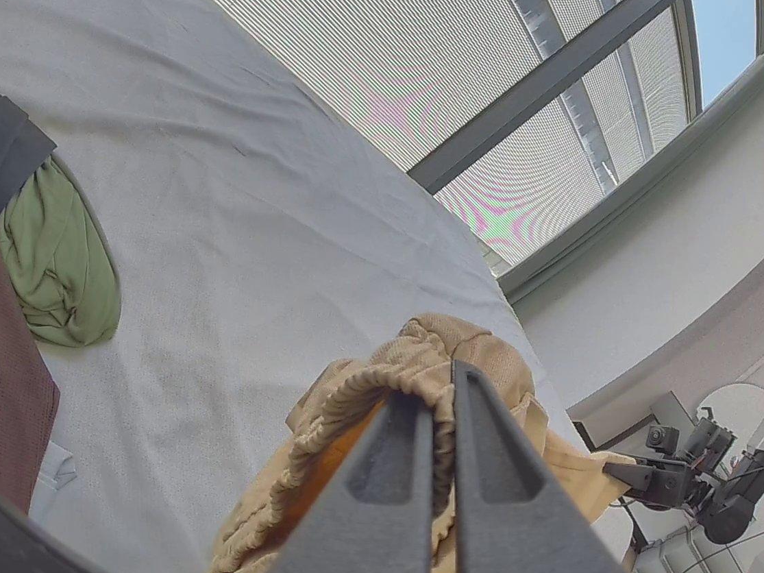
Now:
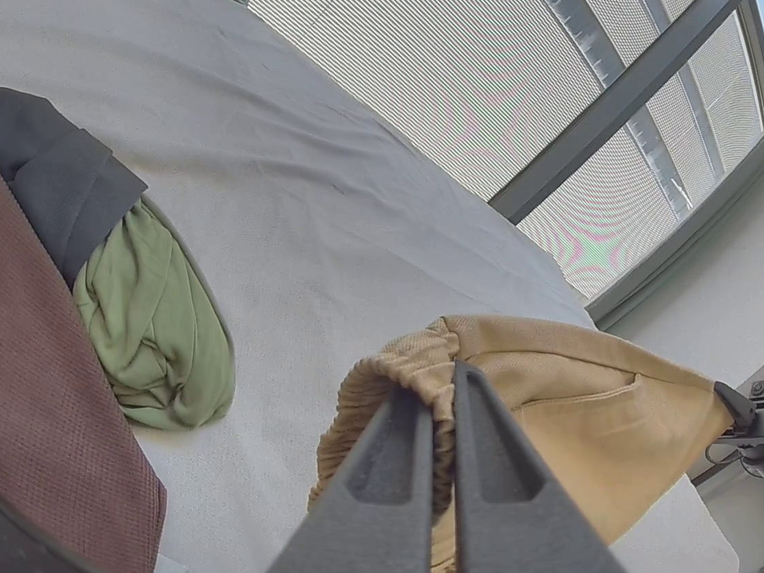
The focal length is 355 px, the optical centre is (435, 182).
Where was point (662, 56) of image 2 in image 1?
[593, 42]
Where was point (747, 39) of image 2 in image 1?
[678, 36]
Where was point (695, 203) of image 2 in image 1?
[614, 188]
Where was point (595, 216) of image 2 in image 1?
[512, 192]
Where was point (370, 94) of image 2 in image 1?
[294, 58]
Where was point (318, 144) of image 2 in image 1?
[226, 108]
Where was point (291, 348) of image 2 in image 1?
[173, 289]
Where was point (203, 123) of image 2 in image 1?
[113, 86]
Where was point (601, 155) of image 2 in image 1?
[521, 134]
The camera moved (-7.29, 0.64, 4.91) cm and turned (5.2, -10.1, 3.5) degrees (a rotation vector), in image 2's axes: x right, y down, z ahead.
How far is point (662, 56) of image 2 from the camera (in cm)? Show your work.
Same point in image 1: (593, 42)
Lens distortion: too large to triangulate
Estimated depth ≈ 133.7 cm
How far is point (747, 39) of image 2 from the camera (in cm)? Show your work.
Same point in image 1: (678, 36)
Lens distortion: too large to triangulate
Estimated depth ≈ 143.3 cm
